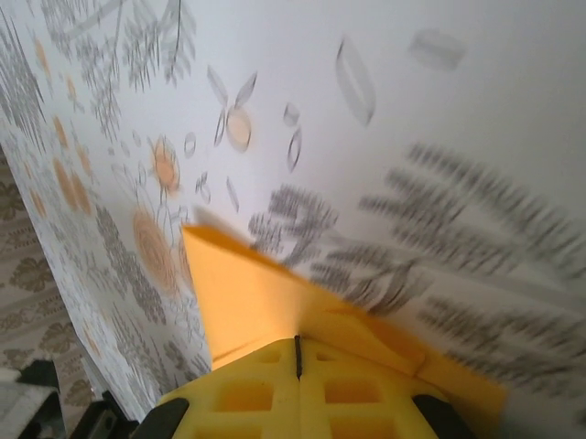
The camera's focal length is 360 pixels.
Which is nearer to the camera, would you say: pixel (157, 356) or pixel (290, 213)? Answer in JSON.
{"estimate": "pixel (290, 213)"}
I need to know if pixel (59, 410) is closer than 7 centimeters to the camera. Answer in JSON.
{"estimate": false}
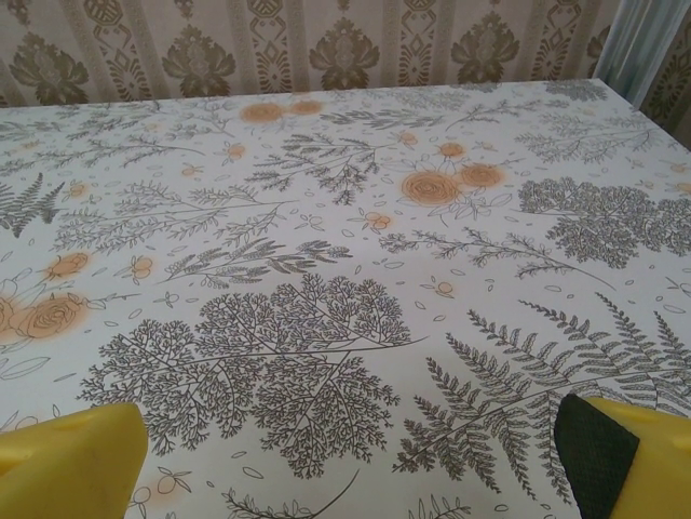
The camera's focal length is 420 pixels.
Which is nearer to the camera, would you say: pixel (342, 342) or pixel (158, 167)? Answer in JSON.
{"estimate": "pixel (342, 342)"}
I need to know if pixel (454, 482) is closer than 30 centimeters to the camera. Answer in JSON.
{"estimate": true}
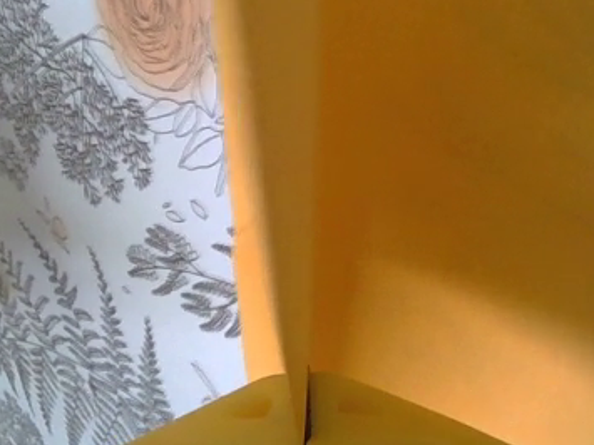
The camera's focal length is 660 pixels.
Which is nearer to the camera, would you say: pixel (228, 47) or pixel (111, 291)? Answer in JSON.
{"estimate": "pixel (228, 47)"}
I need to know if pixel (459, 143) is closer than 20 centimeters to the camera. Answer in JSON.
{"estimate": true}
